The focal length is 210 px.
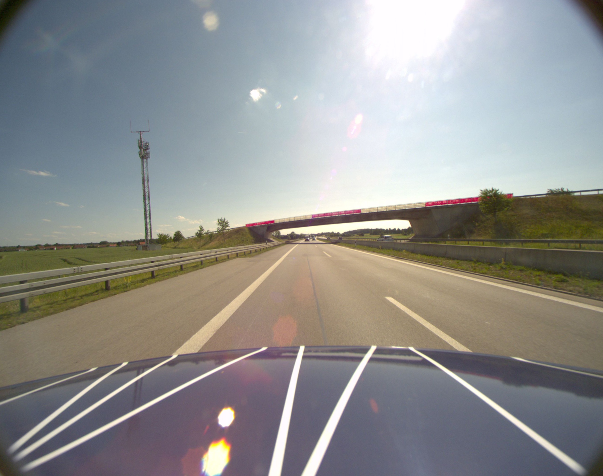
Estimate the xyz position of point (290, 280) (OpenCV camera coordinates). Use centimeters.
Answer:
(-47, 157, 829)

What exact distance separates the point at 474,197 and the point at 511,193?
531 centimetres

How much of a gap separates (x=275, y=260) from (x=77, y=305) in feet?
34.7

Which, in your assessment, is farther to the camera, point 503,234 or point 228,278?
point 503,234

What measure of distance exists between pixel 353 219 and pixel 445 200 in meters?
19.9

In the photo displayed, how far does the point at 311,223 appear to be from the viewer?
201 ft

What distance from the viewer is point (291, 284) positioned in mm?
7571

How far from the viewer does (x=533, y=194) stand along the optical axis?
124 feet

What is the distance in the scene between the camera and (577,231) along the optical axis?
28.3 meters

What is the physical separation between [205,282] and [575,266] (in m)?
12.2

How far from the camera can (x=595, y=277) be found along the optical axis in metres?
5.83

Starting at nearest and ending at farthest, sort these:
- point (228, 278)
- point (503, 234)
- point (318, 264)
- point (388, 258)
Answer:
point (228, 278) < point (318, 264) < point (388, 258) < point (503, 234)

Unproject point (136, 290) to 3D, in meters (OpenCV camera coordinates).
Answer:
(-5.62, 1.70, 7.17)

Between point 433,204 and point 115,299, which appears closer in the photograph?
point 115,299

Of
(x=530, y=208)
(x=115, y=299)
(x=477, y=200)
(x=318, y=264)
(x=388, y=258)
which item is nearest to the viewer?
(x=115, y=299)

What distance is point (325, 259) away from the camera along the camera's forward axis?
1525 centimetres

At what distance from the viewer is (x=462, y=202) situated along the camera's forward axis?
41785 mm

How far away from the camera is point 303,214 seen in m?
56.8

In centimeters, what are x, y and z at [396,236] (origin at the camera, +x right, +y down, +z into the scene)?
(1487, -55, 3335)

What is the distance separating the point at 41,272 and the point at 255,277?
21.8 metres

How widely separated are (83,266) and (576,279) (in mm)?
34327

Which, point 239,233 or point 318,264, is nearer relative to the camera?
point 318,264

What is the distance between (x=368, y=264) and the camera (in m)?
12.1
